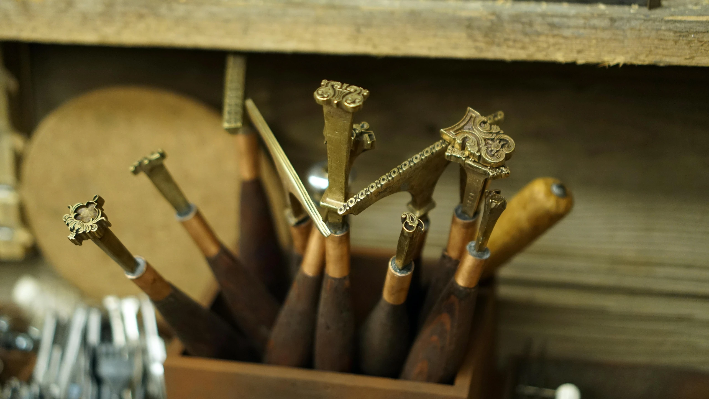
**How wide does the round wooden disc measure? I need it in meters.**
0.152

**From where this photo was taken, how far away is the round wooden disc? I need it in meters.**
0.511

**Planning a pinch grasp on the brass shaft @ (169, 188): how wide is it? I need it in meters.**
0.010

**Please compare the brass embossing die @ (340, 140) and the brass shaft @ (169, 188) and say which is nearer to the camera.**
brass embossing die

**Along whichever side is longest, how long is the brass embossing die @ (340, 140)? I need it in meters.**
0.064

